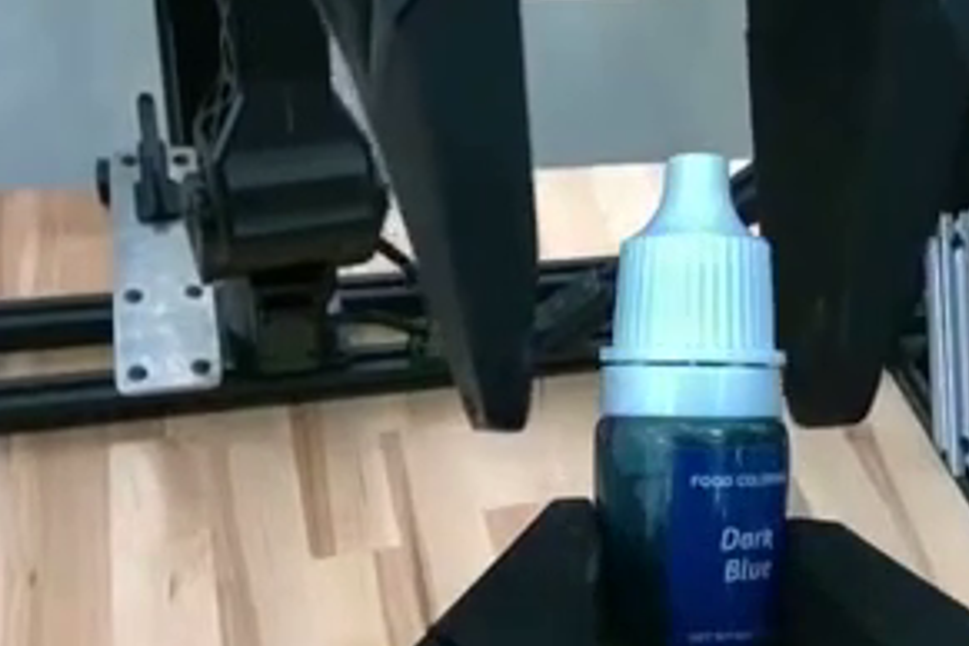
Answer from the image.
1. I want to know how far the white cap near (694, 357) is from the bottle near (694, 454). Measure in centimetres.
1
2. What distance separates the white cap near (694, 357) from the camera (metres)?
0.10
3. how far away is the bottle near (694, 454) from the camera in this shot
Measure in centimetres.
10
